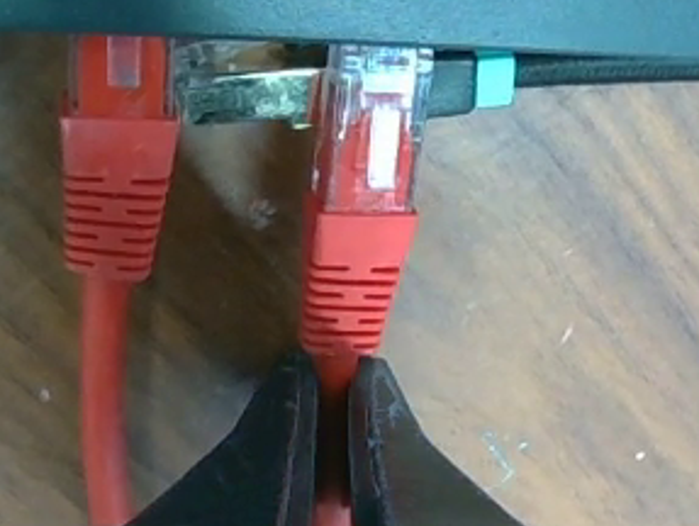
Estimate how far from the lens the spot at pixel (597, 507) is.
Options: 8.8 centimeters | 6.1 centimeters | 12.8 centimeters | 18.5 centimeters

18.5 centimeters

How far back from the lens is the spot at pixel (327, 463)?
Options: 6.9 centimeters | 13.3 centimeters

13.3 centimeters

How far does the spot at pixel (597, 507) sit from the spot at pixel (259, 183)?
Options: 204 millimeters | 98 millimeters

98 millimeters

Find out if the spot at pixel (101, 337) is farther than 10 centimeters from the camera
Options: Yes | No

Yes

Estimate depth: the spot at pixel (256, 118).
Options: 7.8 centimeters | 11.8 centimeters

11.8 centimeters

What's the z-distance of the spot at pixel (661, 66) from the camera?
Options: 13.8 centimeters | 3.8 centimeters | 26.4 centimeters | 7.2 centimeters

13.8 centimeters

